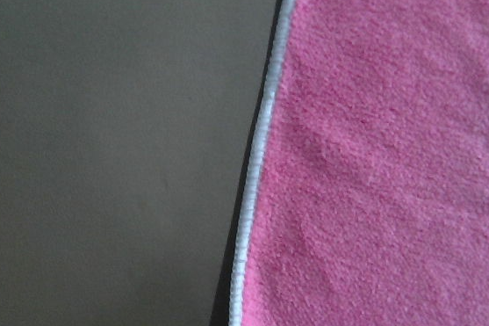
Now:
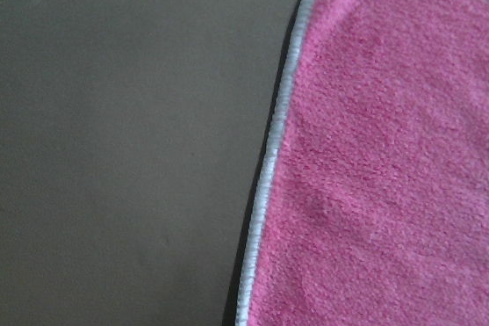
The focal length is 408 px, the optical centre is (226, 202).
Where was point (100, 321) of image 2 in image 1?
[98, 265]
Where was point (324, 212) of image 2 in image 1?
[322, 155]
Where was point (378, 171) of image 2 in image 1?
[376, 114]
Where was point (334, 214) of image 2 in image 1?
[333, 157]
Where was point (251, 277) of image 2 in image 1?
[250, 219]
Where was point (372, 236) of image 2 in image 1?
[371, 179]
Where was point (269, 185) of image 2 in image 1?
[267, 129]
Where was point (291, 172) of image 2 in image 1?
[289, 115]
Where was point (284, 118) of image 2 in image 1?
[281, 60]
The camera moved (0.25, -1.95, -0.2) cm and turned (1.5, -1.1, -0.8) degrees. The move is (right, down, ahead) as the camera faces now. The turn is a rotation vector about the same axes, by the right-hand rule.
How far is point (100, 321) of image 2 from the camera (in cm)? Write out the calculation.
Same point in image 1: (98, 265)
Lens distortion: small
Without the rotation = (98, 265) rotated by (-1.5, 1.1, 0.8) degrees = (105, 274)
Parallax in y = 274 − 321 = -47 px
Pixels from centre = 274 − 202 = 72 px
Depth = (focal length × move down − pixels from centre × move ahead) ÷ parallax = (408 × (-1.95) − 72 × (-0.2)) ÷ (-47) = (-795.6 − (-14.4)) ÷ (-47) = -781.2 ÷ (-47) = 16.6 cm
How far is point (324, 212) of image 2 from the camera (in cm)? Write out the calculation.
Same point in image 1: (322, 155)
Lens distortion: small
Without the rotation = (322, 155) rotated by (-1.5, 1.1, 0.8) degrees = (331, 167)
Parallax in y = 167 − 212 = -45 px
Pixels from centre = 167 − 202 = -35 px
Depth = (focal length × move down − pixels from centre × move ahead) ÷ parallax = (408 × (-1.95) − (-35) × (-0.2)) ÷ (-45) = (-795.6 − 7) ÷ (-45) = -802.6 ÷ (-45) = 17.8 cm
